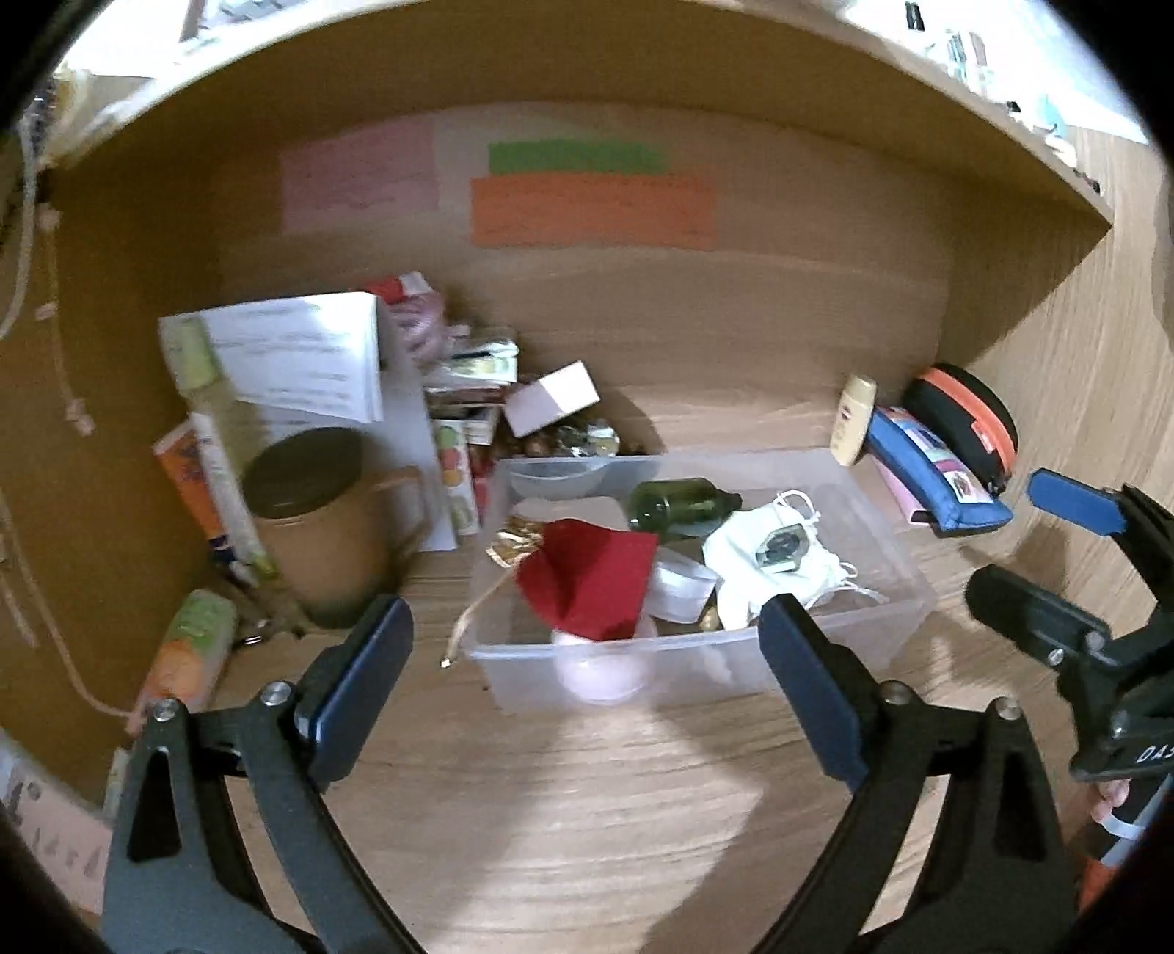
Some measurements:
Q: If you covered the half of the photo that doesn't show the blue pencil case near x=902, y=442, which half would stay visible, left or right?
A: Right.
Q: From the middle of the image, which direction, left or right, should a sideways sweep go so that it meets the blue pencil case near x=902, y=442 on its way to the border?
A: Right.
